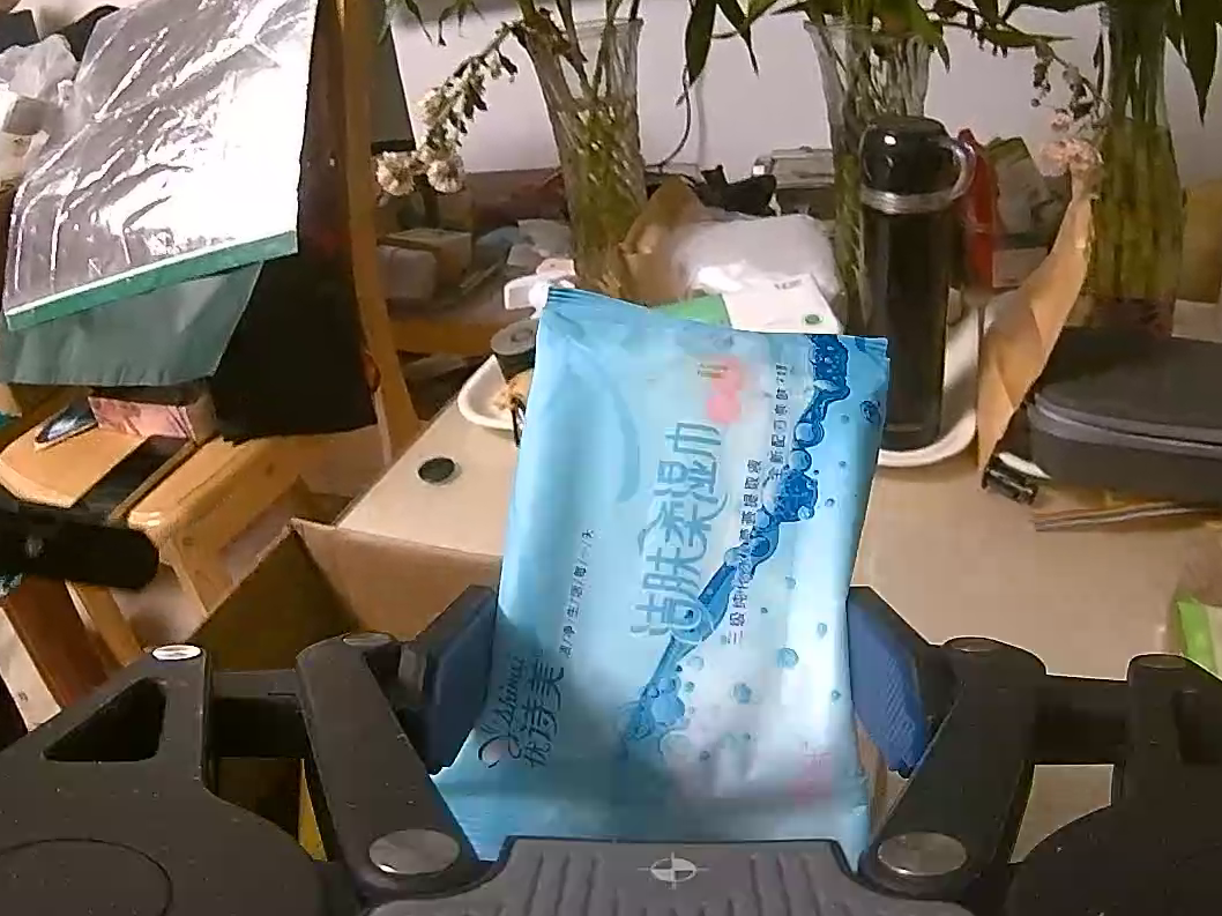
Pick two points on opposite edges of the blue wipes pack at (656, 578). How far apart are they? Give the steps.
Physical span ≈ 5.6 cm
Edges: (500, 574), (850, 585)
Apparent span = √((850 − 500)² + (585 − 574)²) = 350 px
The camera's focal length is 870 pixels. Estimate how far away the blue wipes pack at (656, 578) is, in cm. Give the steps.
Depth = focal length × physical span / apparent span = 870 × 5.6 / 350 = 13.9 cm
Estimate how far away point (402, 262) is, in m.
1.144
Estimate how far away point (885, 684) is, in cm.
10.6
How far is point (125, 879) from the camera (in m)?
0.044
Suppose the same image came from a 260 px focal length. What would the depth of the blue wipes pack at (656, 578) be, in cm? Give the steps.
Depth = focal length × physical span / apparent span = 260 × 5.6 / 350 = 4.2 cm
